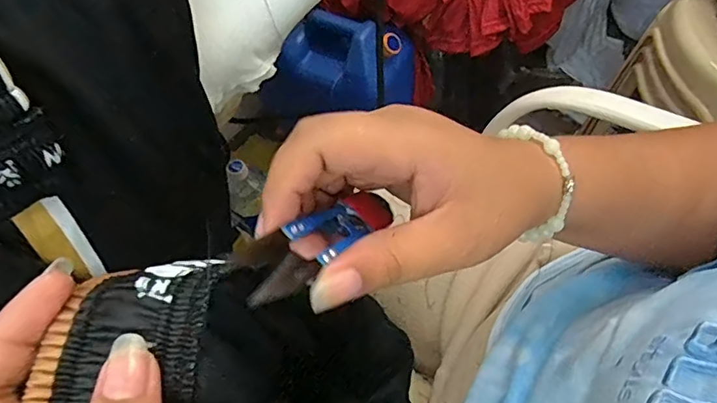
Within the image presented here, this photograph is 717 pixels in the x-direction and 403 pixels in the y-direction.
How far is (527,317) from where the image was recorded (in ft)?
1.112

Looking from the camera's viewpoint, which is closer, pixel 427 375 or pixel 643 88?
pixel 427 375

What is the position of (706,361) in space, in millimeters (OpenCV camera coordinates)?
(125, 57, 174)

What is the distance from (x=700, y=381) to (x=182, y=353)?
181 mm

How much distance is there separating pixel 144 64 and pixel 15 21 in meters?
0.066

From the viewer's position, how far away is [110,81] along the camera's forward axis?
1.027ft

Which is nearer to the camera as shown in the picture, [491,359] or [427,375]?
[491,359]

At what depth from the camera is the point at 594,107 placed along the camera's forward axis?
1.429ft

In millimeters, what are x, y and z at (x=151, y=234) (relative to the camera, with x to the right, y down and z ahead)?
(-145, 22, 376)

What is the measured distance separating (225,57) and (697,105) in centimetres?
63.6

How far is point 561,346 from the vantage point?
0.298m

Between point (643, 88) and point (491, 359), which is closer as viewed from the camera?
point (491, 359)

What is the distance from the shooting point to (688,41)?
0.643 meters

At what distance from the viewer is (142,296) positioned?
18.6 centimetres

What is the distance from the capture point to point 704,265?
11.32 inches

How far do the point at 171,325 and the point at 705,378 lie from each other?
7.34 inches

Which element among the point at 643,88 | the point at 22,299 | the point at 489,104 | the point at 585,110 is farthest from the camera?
the point at 489,104

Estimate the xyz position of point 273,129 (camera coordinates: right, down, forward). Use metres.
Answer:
(-0.174, -0.153, 1.065)

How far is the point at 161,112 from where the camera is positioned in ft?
1.125

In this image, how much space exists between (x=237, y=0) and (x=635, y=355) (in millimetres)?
376

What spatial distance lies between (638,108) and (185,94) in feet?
1.244

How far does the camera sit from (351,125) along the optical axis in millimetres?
184

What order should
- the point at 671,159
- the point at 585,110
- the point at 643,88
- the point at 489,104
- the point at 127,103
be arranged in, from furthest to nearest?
the point at 489,104, the point at 643,88, the point at 585,110, the point at 127,103, the point at 671,159
